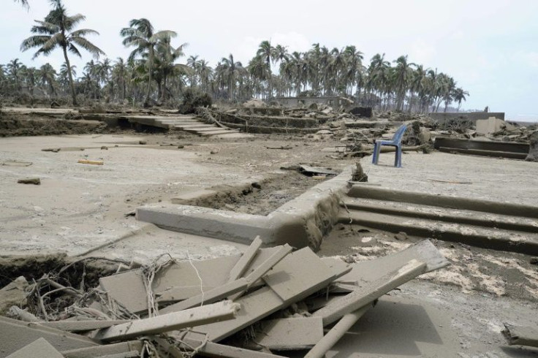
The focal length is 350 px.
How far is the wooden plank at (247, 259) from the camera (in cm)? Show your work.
Opposite edges: (261, 238), (230, 282)
Real size ≈ 37.6 cm
Size in pixels = √((261 - 230)² + (282 - 238)²) = 54 px
Distance = focal length × real size / size in pixels = 350 × 37.6 / 54 = 243.7 cm
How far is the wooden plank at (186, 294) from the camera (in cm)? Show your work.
Opposite edges: (160, 304), (216, 286)
Real size ≈ 36.7 cm
Size in pixels = √((216 - 160)² + (304 - 286)²) = 59 px
Distance = focal length × real size / size in pixels = 350 × 36.7 / 59 = 217.7 cm
